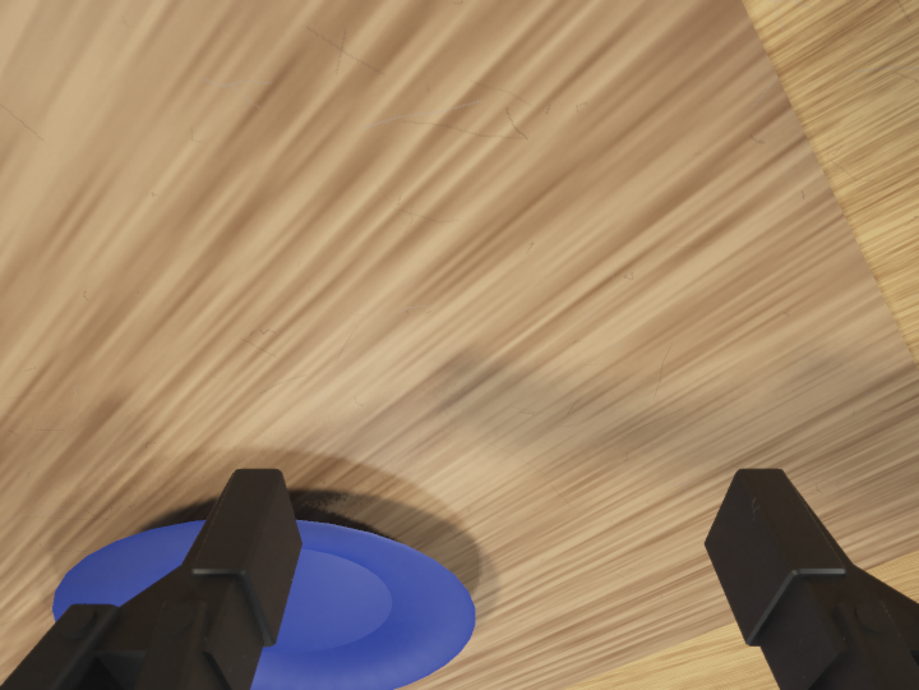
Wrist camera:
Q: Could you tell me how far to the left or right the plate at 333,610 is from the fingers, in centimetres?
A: 6.7 cm to the left
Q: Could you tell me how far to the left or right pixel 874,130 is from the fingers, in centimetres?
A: 9.0 cm to the right
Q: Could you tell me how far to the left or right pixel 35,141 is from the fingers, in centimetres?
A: 10.1 cm to the left
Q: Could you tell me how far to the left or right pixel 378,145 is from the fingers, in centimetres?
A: 2.8 cm to the left
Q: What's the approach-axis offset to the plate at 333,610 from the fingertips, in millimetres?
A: 57 mm
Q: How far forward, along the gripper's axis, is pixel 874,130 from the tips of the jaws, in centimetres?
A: 6.3 cm
